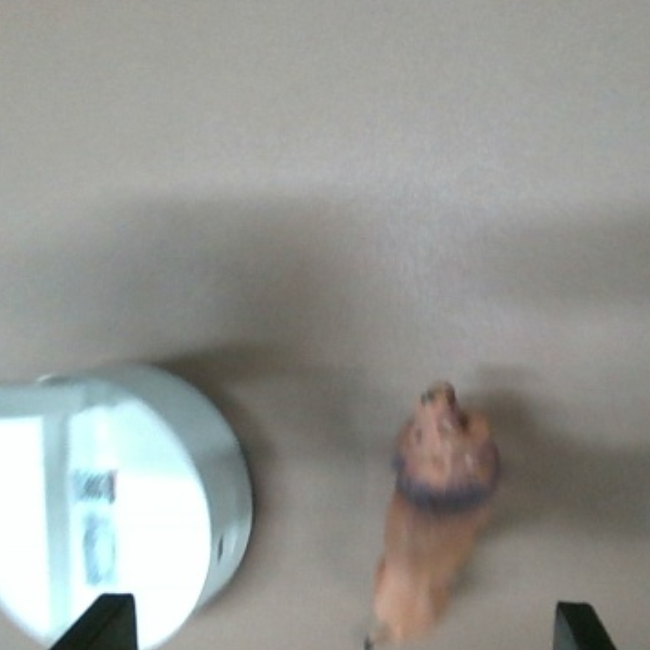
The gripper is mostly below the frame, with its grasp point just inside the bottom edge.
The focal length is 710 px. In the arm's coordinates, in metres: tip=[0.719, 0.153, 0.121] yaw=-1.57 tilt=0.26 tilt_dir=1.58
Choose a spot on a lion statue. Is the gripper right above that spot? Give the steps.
Lion statue: pixel (435, 510)
Going straight down, the gripper lands at: (410, 551)
Offset right in the picture ≈ 0.011 m
Offset up in the picture ≈ 0.019 m
Picture right, in the arm's axes = (cos(yaw), sin(yaw)) = (cos(-1.57), sin(-1.57)) = (0.001, -1.000)
Picture up, in the arm's axes = (-sin(yaw), cos(yaw)) = (1.000, 0.001)
Move = offset right * picture right + offset up * picture up = 0.011 * (0.001, -1.000) + 0.019 * (1.000, 0.001) = (0.019, -0.011) m
New position = tip + move = (0.719, 0.153) + (0.019, -0.011) = (0.738, 0.142) m
Distance to move = sqrt(0.019^2 + (-0.011)^2) = 0.022 m
Lined up (within 0.02 m)? 0.022 >= 0.02, so no
